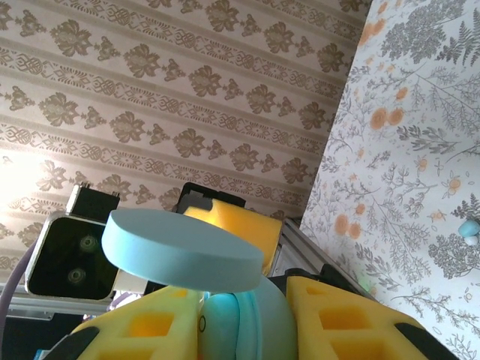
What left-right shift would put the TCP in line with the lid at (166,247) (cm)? 1.6 cm left
